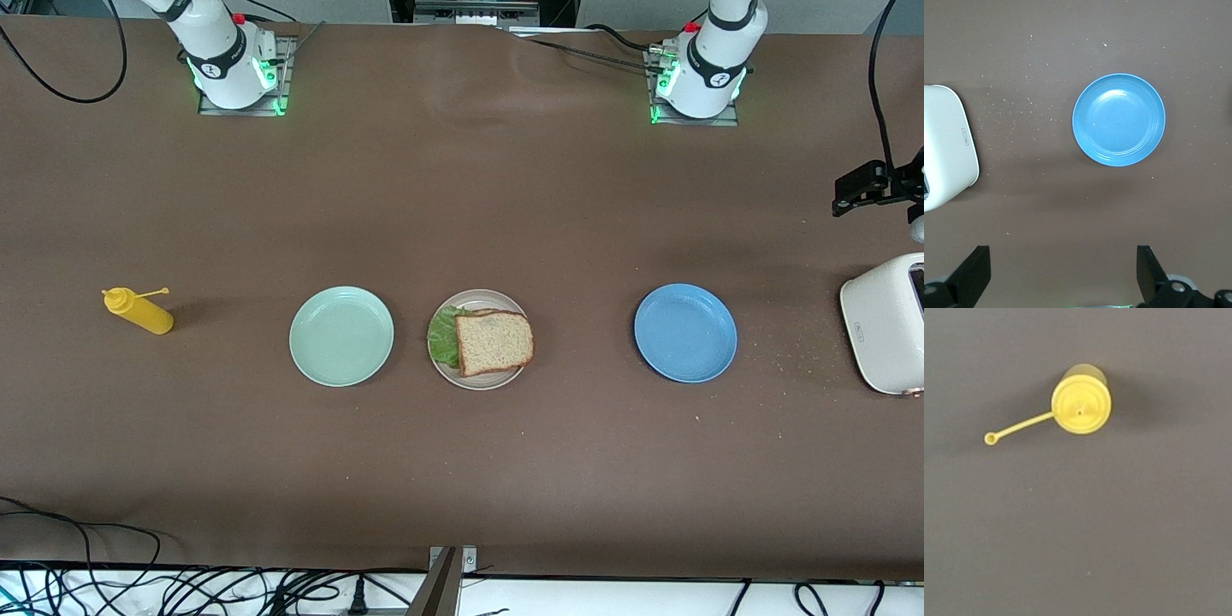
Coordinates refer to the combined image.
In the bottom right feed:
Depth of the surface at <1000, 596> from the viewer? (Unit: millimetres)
675 millimetres
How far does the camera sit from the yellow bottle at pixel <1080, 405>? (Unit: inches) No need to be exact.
18 inches
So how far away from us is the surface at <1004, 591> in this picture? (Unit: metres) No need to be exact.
0.67 metres
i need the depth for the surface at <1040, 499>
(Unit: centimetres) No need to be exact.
65 centimetres
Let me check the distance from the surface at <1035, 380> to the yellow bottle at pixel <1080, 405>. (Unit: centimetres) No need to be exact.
16 centimetres
